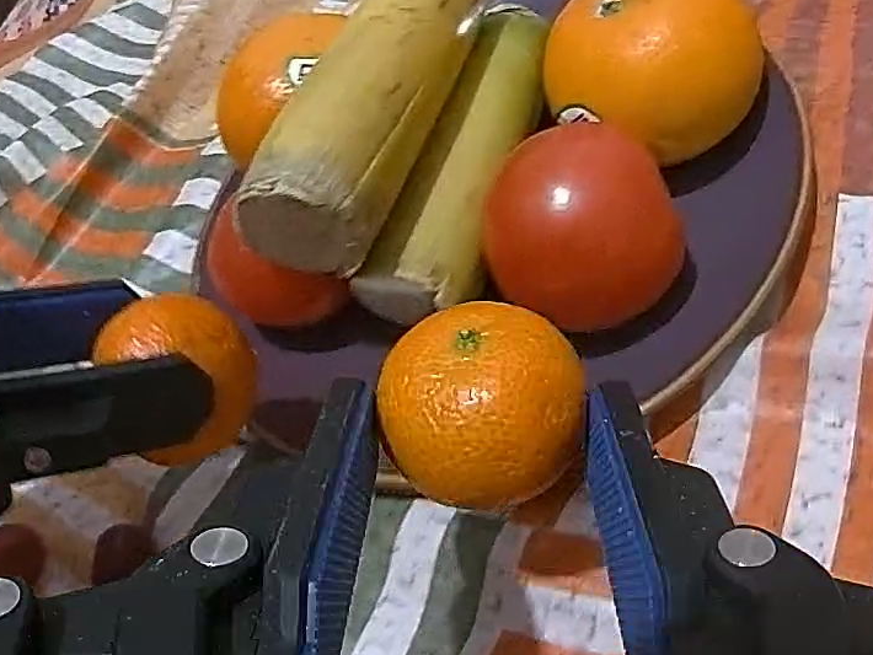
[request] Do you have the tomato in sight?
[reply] yes
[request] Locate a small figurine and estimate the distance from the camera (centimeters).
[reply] I can't tell, because I don't see any small figurine.
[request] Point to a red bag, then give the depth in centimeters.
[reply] I can't see the red bag here.
